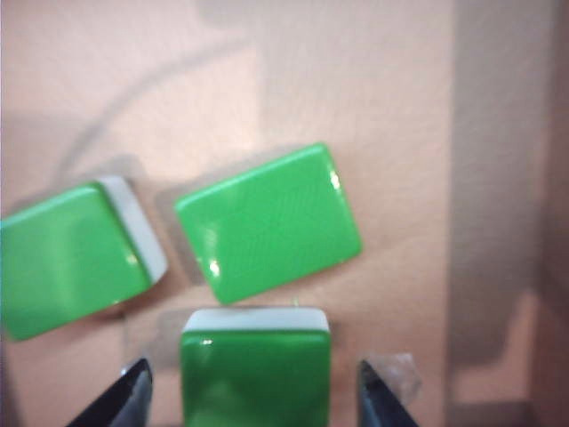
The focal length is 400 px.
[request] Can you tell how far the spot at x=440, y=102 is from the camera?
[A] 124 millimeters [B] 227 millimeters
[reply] [A]
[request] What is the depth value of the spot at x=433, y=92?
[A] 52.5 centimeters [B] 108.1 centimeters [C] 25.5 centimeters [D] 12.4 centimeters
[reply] [D]
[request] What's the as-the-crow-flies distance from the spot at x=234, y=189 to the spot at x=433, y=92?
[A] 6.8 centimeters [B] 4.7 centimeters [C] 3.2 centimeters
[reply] [A]
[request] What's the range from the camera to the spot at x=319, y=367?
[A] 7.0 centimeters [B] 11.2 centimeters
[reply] [B]
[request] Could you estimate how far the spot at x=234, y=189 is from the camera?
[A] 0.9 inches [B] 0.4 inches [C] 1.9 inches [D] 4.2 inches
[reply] [D]
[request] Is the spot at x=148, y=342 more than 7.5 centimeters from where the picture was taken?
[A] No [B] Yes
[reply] [B]
